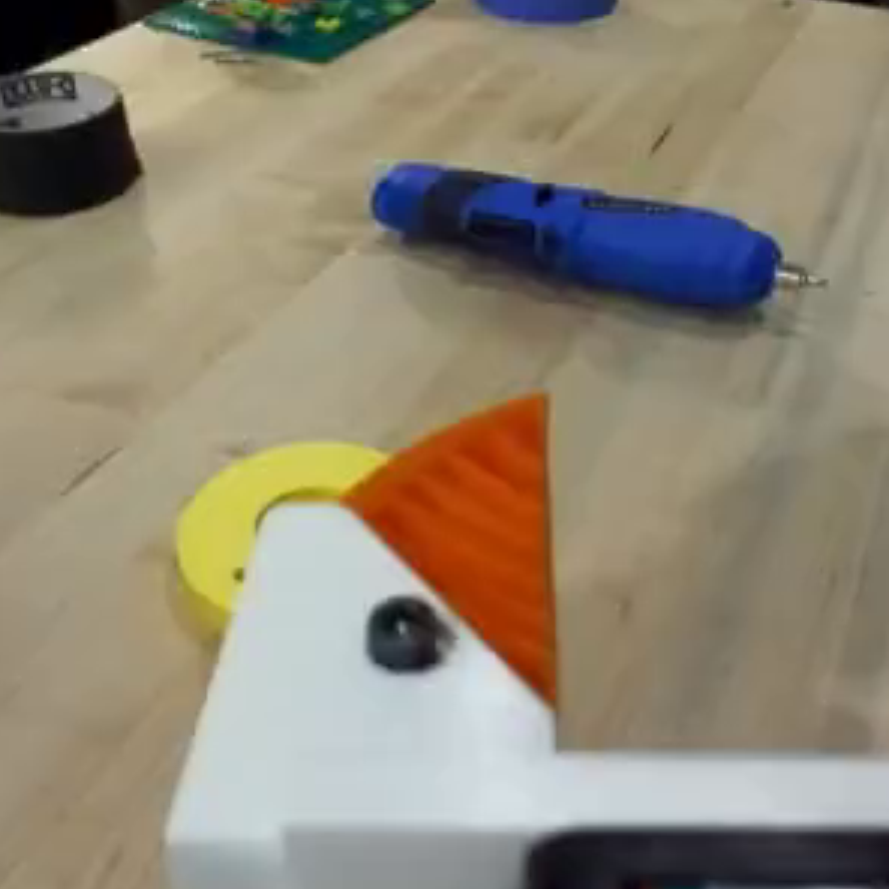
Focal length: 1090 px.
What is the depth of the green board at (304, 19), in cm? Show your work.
Physical span ≈ 19.3 cm
Opposite edges: (151, 15), (400, 23)
Apparent span = √((400 − 151)² + (23 − 15)²) = 249 px
Distance from the camera = focal length × physical span ÷ apparent span = 1090 × 19.3 ÷ 249 = 84.5 cm
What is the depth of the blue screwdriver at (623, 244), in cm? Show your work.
Physical span ≈ 23.3 cm
Opposite edges: (375, 201), (824, 280)
Apparent span = √((824 − 375)² + (280 − 201)²) = 456 px
Distance from the camera = focal length × physical span ÷ apparent span = 1090 × 23.3 ÷ 456 = 55.7 cm
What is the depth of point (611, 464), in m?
0.439
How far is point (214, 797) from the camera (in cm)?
11.1
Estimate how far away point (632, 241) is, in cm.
51.6
